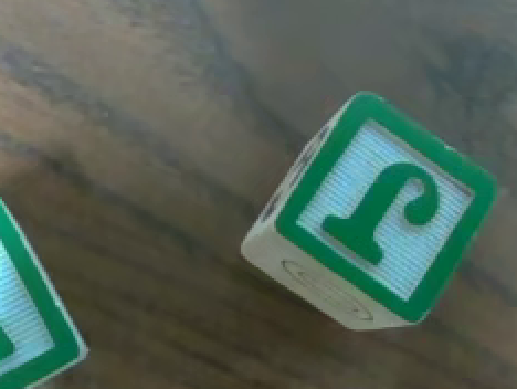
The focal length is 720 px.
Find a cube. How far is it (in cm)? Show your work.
Location: (363, 233)
Endpoints: (294, 166), (452, 272)
Span in the image = √((452 - 294)² + (272 - 166)²) = 190 px
True span ≈ 3.2 cm
Depth = focal length · true span / span in the image = 720 · 3.2 / 190 = 12.1 cm
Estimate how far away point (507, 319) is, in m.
0.152
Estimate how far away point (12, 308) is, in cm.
11.1
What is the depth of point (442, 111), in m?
0.155
